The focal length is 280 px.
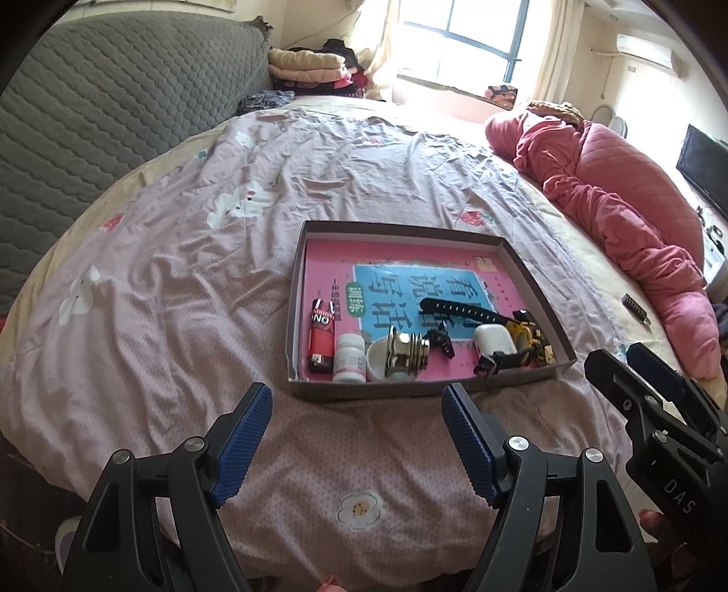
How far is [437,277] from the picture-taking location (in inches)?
13.64

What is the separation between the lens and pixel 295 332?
25.4 cm

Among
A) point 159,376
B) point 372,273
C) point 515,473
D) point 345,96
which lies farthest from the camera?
point 345,96

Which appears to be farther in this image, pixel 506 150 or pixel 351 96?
pixel 351 96

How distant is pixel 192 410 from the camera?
20.2cm

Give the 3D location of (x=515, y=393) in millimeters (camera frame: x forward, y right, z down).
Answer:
(250, 161, 84)

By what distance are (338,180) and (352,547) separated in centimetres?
56.5

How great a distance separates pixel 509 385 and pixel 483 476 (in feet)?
0.719

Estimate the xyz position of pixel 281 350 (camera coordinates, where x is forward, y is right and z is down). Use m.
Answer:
(0.257, -0.073, 0.036)

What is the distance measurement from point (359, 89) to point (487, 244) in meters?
1.811

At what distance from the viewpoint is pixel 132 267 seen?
0.285 metres

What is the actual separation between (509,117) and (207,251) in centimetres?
119.0

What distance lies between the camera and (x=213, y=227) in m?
0.358

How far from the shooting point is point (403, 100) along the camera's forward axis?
215.7 centimetres

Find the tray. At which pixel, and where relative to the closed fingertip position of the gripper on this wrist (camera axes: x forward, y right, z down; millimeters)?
[500, 284], offset (226, 197, -74)

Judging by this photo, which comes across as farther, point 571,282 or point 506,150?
point 506,150

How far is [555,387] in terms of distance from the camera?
25.3 cm

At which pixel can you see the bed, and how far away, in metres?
(182, 273), 0.295 metres

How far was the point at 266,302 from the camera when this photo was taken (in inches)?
11.48
